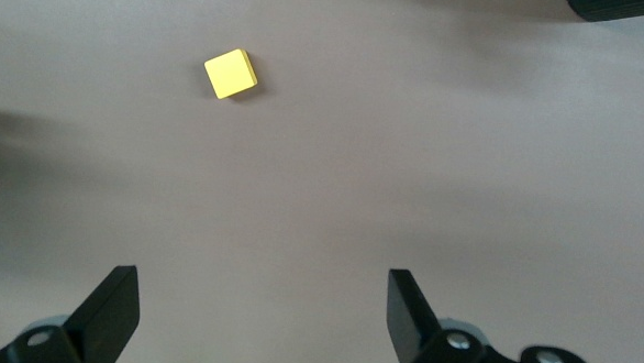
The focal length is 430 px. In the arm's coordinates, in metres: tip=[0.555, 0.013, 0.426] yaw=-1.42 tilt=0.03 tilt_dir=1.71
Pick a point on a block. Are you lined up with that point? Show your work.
Block: at (232, 72)
Going straight down, the gripper lands at: (292, 132)
Offset right in the picture ≈ -0.072 m
Offset up in the picture ≈ 0.083 m
Picture right, in the arm's axes = (cos(yaw), sin(yaw)) = (cos(-1.42), sin(-1.42)) = (0.150, -0.989)
Picture up, in the arm's axes = (-sin(yaw), cos(yaw)) = (0.989, 0.150)
Move = offset right × picture right + offset up × picture up = -0.072 × (0.150, -0.989) + 0.083 × (0.989, 0.150) = (0.071, 0.084) m
New position = tip + move = (0.555, 0.013) + (0.071, 0.084) = (0.626, 0.097) m
Distance to move = √(0.071² + 0.084²) = 0.110 m
Lined up (within 0.02 m)? 0.110 ≥ 0.02, so no
